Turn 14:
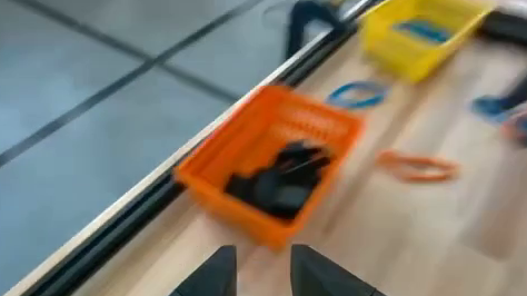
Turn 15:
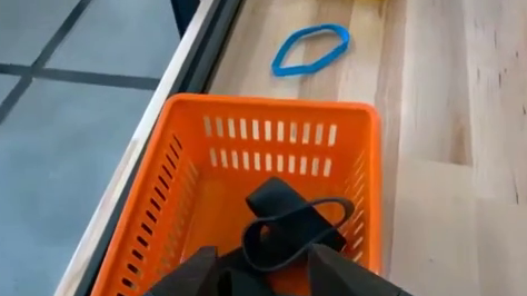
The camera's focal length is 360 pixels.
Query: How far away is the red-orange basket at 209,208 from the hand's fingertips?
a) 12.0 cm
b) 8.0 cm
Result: a
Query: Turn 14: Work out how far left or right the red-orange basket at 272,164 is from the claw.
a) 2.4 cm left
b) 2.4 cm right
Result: b
